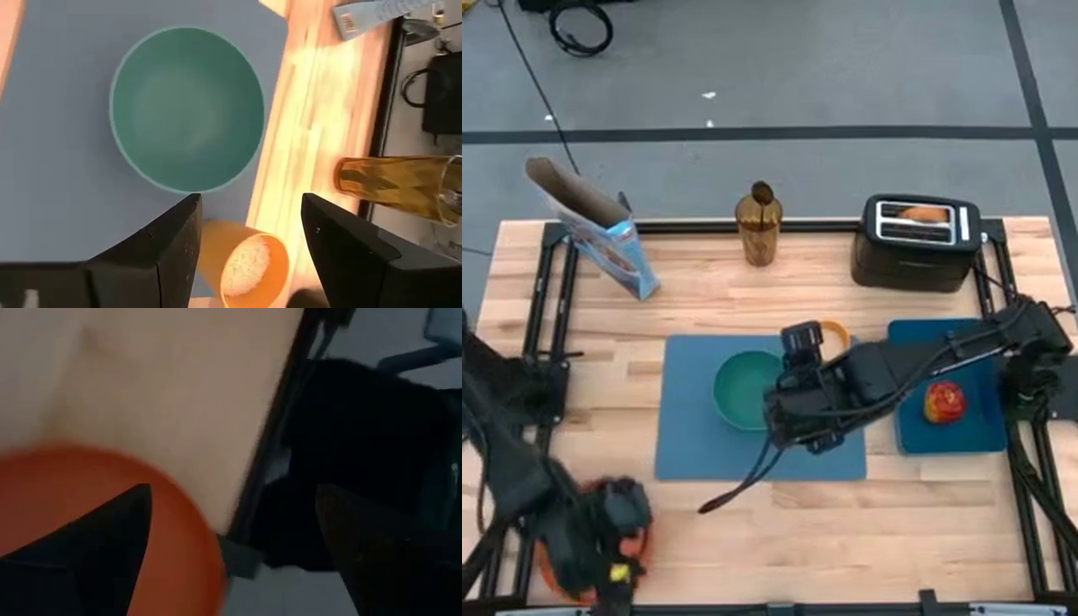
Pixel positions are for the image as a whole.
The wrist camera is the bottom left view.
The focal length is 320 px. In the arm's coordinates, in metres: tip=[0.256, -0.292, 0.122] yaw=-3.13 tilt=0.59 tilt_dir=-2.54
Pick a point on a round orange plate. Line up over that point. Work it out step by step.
Round orange plate: at (42, 508)
Going straight down, the gripper lands at: (137, 465)
Error right in the picture ≈ -0.059 m
Error up in the picture ≈ -0.024 m
Picture right, in the arm's axes = (cos(yaw), sin(yaw)) = (cos(-3.13), sin(-3.13)) = (-1.000, -0.012)
Picture up, in the arm's axes = (-sin(yaw), cos(yaw)) = (0.012, -1.000)
Move = error right × picture right + error up × picture up = -0.059 × (-1.000, -0.012) + (-0.024) × (0.012, -1.000) = (0.059, 0.025) m
Goal = tip + move = (0.256, -0.292) + (0.059, 0.025) = (0.315, -0.267) m
Length of the move = √(0.059² + 0.025²) = 0.064 m
Lined up already (within 0.02 m)? 0.064 ≥ 0.02, so no
